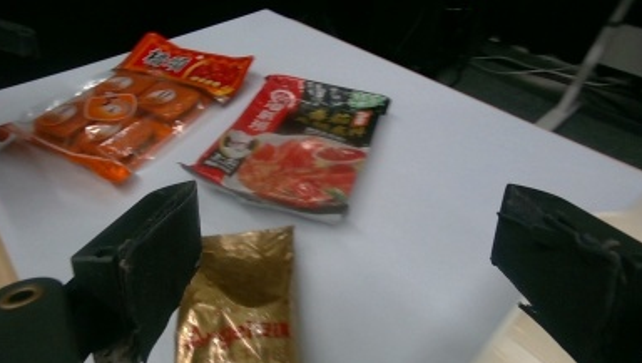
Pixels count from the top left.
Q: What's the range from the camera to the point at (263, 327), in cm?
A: 23.3
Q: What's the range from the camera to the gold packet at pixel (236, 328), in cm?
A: 23.1
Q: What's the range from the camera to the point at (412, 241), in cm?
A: 30.8
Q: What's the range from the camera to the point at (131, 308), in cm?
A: 6.2
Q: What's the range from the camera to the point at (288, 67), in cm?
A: 52.0
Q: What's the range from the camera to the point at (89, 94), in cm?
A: 41.2
